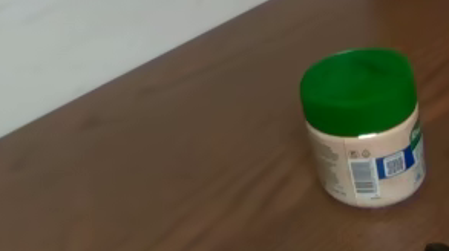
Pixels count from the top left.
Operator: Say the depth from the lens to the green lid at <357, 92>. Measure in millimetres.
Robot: ~288 millimetres.
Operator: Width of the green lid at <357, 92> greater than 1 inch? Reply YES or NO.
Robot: YES.
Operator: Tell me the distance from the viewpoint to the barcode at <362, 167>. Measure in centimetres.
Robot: ~29.9 centimetres.
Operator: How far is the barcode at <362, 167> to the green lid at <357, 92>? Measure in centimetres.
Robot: ~4.7 centimetres.
